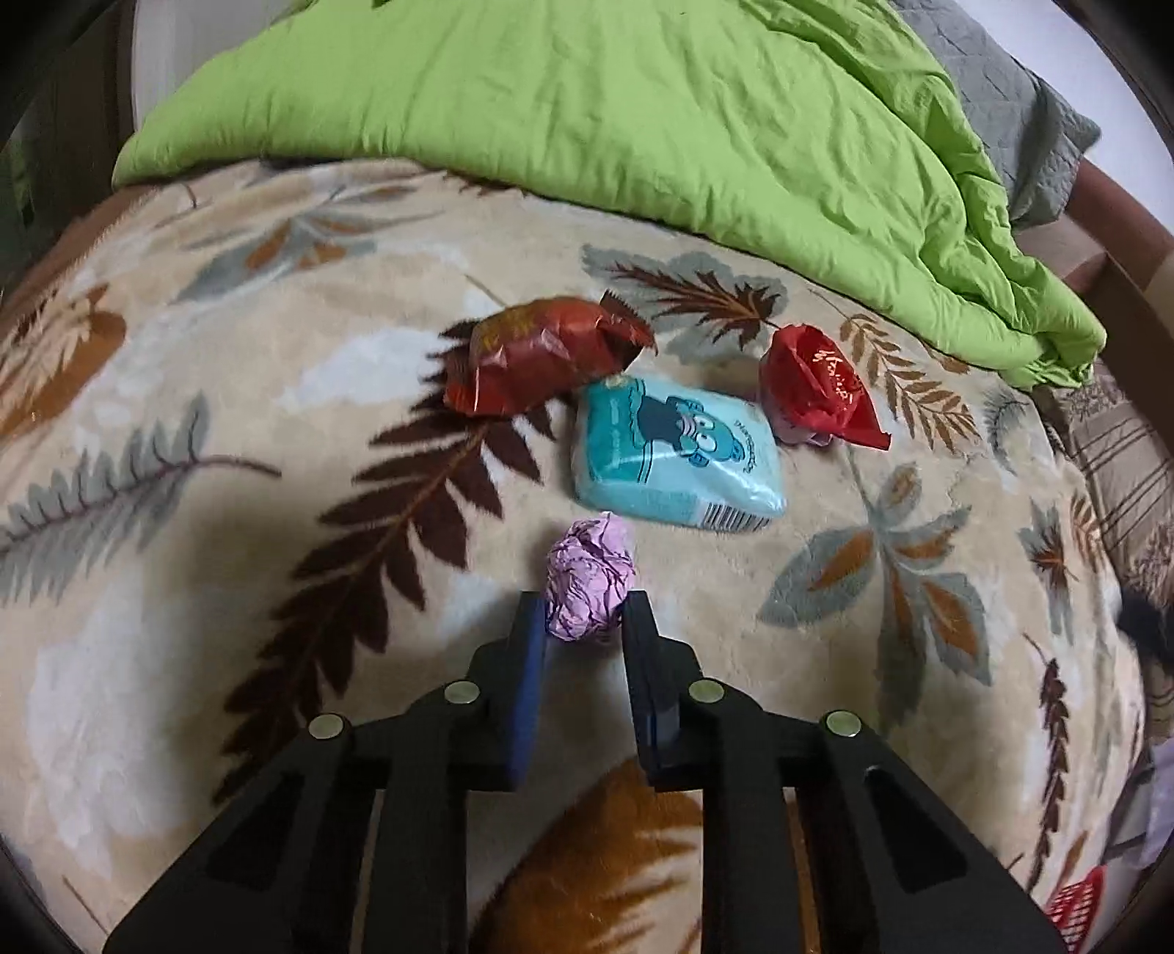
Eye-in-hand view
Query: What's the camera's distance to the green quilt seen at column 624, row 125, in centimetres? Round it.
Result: It's roughly 26 cm from the lens.
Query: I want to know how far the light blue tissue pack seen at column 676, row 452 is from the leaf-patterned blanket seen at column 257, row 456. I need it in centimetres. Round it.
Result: My estimate is 14 cm.
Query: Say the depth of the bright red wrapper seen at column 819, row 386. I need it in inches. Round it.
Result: Roughly 6 in.
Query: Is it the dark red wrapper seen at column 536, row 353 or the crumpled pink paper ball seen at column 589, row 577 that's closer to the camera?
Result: The crumpled pink paper ball sits closer.
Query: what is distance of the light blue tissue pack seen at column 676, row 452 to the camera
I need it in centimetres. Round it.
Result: Looks like 14 cm.
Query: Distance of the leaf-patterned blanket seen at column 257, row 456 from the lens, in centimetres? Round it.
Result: Close to 12 cm.
